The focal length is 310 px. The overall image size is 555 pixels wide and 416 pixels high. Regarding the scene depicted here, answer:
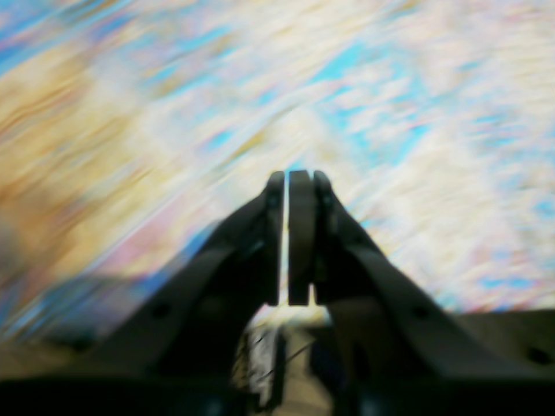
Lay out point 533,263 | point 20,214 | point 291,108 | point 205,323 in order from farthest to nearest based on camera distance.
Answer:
point 533,263
point 291,108
point 20,214
point 205,323

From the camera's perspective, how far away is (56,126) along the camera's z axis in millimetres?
158

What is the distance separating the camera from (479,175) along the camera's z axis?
246 millimetres

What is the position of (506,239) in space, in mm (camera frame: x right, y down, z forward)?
(194, 27, 254)

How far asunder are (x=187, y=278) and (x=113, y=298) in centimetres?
11.3

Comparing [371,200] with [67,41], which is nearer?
[67,41]

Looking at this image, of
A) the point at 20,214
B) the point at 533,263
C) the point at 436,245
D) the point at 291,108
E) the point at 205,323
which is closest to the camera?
the point at 205,323

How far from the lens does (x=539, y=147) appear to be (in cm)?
27.3

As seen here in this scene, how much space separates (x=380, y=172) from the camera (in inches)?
8.50

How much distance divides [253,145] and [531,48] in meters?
0.28

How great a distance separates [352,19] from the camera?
214 mm

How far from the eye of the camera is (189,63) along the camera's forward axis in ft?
0.59

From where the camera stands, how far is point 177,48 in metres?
0.18

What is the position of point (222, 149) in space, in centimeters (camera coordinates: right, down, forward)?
(-3.1, -3.3, 18.3)

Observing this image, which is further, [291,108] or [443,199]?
[443,199]

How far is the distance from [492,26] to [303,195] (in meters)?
0.28

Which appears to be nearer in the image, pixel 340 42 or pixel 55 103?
pixel 55 103

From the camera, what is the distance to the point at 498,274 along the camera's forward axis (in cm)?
24.8

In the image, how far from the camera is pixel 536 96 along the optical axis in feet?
0.90

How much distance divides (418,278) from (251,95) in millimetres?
169

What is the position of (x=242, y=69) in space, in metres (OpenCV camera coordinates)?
(-0.020, -0.082, 0.188)

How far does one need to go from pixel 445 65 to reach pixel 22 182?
0.933 feet

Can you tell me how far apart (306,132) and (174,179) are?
0.09 meters
